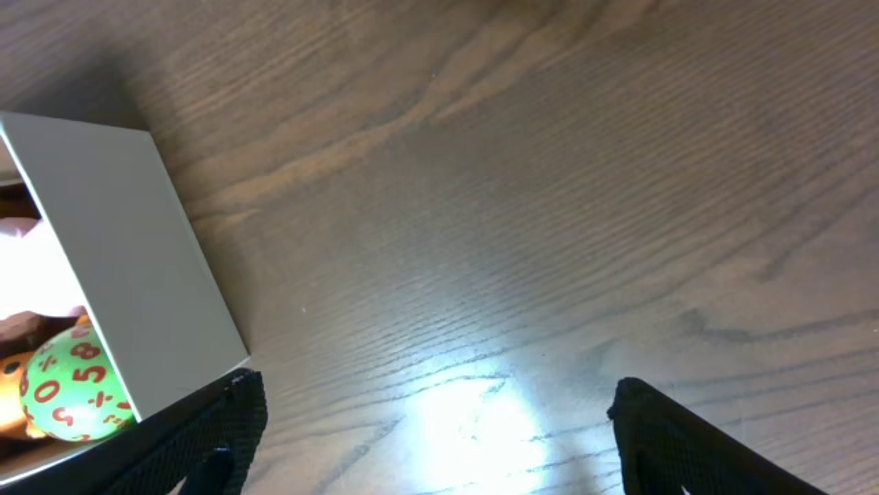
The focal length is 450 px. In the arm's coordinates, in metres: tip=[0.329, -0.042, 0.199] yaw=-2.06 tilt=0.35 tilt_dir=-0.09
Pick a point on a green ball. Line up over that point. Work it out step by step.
Green ball: at (74, 400)
Going straight down, the gripper lands at: (480, 264)
Error right in the picture: about -0.217 m
Error up in the picture: about -0.068 m
Picture right, in the arm's axes = (cos(yaw), sin(yaw)) = (cos(-2.06), sin(-2.06)) = (-0.470, -0.883)
Picture up, in the arm's axes = (-sin(yaw), cos(yaw)) = (0.883, -0.470)
Move = error right * picture right + error up * picture up = -0.217 * (-0.470, -0.883) + (-0.068) * (0.883, -0.470) = (0.042, 0.224) m
New position = tip + move = (0.329, -0.042) + (0.042, 0.224) = (0.371, 0.182) m
Distance to move = sqrt(0.042^2 + 0.224^2) = 0.228 m
Lined up already (within 0.02 m)? 0.228 >= 0.02, so no
